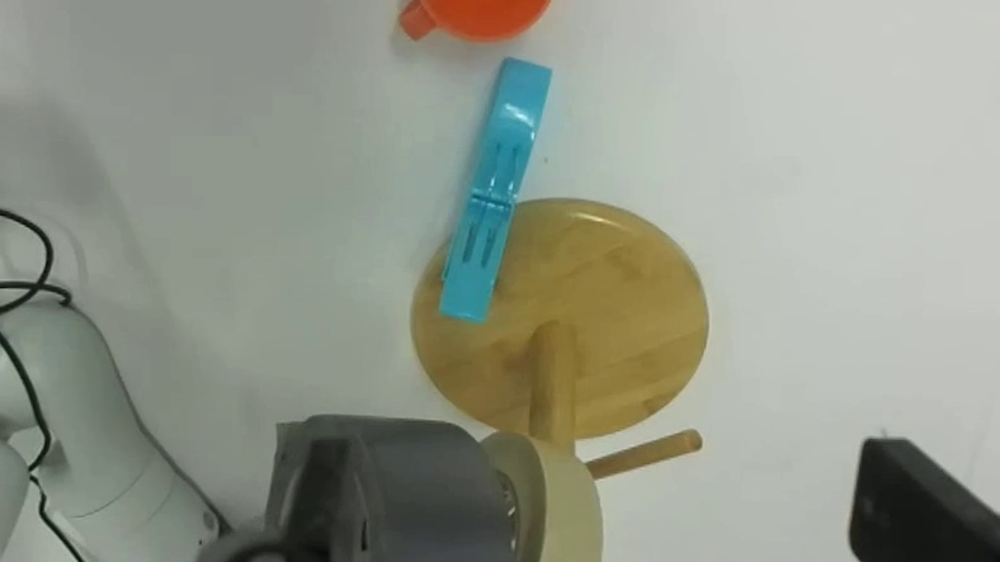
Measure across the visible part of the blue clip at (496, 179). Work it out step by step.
True span: about 12.3 cm
Edges: (458, 317), (529, 63)
Apparent span = sqrt((529 - 458)^2 + (317 - 63)^2) = 264 px
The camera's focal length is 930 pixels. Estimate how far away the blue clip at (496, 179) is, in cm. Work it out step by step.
Depth = focal length * true span / apparent span = 930 * 12.3 / 264 = 43.3 cm
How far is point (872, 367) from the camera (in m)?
0.53
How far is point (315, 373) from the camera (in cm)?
58.3
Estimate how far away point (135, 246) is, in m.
0.54
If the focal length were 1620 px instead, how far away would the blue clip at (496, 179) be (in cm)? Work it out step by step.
Depth = focal length * true span / apparent span = 1620 * 12.3 / 264 = 75.5 cm
